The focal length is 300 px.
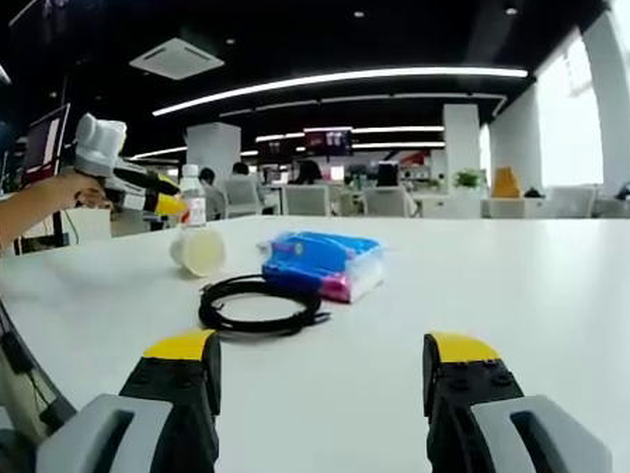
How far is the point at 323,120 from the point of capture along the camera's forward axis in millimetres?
4801

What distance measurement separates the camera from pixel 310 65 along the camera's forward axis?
353.4 cm

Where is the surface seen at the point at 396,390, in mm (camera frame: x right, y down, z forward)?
(53, 104, 173)

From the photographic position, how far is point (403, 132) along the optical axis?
465.1cm

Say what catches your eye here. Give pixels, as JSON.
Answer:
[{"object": "table", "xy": [626, 284]}]

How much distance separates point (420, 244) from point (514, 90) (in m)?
4.71

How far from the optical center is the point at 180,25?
2.31 m

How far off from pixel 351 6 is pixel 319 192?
6.363ft

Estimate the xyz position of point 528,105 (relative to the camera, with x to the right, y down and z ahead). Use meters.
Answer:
(2.944, -1.682, 2.979)

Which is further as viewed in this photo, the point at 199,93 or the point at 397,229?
the point at 199,93

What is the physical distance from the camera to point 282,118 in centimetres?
486.2

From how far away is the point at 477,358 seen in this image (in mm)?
83

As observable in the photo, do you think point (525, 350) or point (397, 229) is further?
point (397, 229)

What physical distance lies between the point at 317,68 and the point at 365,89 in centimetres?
98.8

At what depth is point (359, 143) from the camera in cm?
479.4

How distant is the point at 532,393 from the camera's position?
13.3cm

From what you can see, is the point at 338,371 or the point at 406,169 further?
the point at 406,169

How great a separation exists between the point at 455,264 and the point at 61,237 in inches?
47.84
